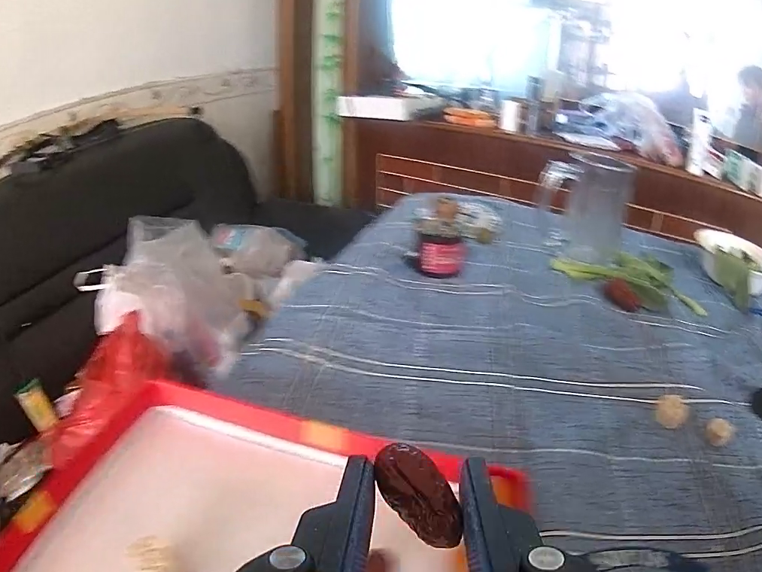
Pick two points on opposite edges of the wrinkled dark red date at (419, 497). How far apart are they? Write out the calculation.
True size: about 1.5 cm
Endpoints: (400, 515), (442, 476)
Size in pixels = sqrt((442 - 400)^2 + (515 - 476)^2) = 57 px
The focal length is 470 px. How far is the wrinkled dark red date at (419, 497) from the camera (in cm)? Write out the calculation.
Depth = focal length * true size / size in pixels = 470 * 1.5 / 57 = 12.4 cm
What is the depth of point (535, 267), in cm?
56.3
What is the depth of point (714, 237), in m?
0.618
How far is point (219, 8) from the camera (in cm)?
113.0
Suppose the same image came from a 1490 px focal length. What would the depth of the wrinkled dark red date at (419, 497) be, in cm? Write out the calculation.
Depth = focal length * true size / size in pixels = 1490 * 1.5 / 57 = 39.2 cm
